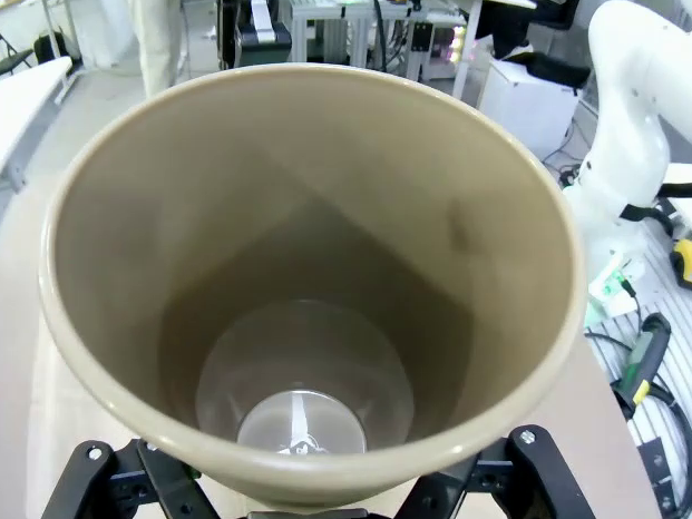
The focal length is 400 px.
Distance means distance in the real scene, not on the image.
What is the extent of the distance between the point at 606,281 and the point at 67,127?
2.803m

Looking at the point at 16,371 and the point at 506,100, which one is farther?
the point at 506,100

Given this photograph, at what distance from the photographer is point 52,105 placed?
226.4 centimetres

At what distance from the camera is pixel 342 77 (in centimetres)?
10.6

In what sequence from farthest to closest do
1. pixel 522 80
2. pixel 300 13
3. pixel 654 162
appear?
pixel 522 80, pixel 300 13, pixel 654 162

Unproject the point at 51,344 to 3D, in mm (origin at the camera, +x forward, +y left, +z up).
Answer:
(284, 258, -74)

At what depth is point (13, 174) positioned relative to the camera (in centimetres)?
61.0

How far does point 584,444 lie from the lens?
26.2cm

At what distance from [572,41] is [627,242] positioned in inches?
128.85

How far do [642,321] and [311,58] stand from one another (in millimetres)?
2230

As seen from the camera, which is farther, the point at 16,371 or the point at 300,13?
the point at 300,13

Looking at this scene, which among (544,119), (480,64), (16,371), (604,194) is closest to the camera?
(16,371)

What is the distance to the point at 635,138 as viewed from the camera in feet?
1.240

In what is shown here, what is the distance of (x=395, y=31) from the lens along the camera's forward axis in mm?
1695

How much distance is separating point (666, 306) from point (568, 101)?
1.619m

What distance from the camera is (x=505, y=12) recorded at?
1.769 m

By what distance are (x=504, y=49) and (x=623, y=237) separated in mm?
1963

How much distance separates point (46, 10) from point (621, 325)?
3415mm

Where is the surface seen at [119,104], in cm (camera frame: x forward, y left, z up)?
(222.4, 146.9, 102.5)

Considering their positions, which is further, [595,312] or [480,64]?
[480,64]

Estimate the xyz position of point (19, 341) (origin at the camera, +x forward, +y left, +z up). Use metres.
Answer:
(0.279, 0.298, -0.074)

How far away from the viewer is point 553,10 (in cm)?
183.1

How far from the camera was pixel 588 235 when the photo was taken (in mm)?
483
